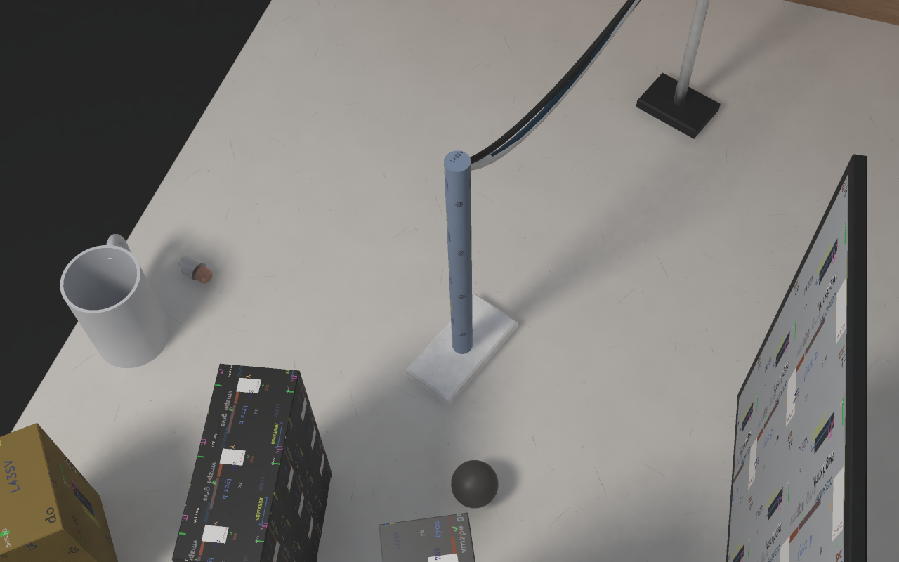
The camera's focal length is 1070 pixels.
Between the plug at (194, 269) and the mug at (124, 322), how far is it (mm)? about 122 mm
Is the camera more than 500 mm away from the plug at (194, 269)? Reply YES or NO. YES
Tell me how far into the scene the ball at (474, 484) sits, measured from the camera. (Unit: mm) about 945 mm
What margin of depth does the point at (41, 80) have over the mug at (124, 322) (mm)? about 1092 mm
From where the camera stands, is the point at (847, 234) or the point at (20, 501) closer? the point at (847, 234)
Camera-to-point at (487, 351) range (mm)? about 1044 mm
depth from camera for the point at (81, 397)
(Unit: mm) about 1044 mm
